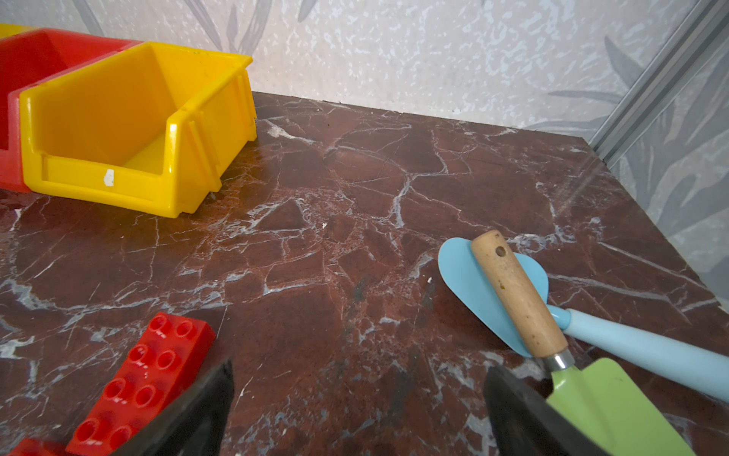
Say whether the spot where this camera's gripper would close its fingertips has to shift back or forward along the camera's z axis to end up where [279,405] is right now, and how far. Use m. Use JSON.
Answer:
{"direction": "forward", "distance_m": 0.054}

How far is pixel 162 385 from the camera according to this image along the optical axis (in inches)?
5.41

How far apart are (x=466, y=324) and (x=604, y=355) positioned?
0.314ft

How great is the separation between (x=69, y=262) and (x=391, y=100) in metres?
0.41

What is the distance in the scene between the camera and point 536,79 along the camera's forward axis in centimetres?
36.5

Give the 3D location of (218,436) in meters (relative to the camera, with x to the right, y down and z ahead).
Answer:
(-0.045, 0.064, 0.085)

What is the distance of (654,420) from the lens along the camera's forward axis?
14.9cm

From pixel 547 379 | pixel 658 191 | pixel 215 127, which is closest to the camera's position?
pixel 547 379

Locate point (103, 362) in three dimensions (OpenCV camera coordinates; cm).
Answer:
(-15.4, 7.6, 15.7)

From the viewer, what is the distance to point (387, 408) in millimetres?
151

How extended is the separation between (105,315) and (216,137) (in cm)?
15.6

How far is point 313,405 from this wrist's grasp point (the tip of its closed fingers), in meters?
0.07

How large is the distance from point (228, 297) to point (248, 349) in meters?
0.04

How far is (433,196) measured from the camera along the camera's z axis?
0.901 feet

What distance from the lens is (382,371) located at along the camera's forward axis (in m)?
0.16

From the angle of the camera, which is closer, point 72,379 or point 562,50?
point 72,379

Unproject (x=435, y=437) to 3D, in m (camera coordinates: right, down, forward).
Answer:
(0.045, 0.109, 0.144)

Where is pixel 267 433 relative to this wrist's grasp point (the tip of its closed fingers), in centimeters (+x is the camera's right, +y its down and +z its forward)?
(-4.6, 5.4, 4.6)

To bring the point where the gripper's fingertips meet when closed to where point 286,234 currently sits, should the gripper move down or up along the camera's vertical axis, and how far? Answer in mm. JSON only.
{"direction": "up", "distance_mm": 46}

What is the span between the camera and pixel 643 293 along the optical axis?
21.5cm

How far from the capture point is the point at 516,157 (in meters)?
0.33

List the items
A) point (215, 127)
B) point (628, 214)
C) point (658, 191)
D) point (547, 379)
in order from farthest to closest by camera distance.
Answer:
point (658, 191) > point (628, 214) > point (215, 127) > point (547, 379)

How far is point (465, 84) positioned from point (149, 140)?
42.0 centimetres

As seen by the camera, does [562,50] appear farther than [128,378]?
Yes

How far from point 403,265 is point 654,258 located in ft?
0.79

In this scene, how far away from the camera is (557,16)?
32.0 centimetres

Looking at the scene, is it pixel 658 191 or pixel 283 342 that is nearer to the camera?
pixel 283 342
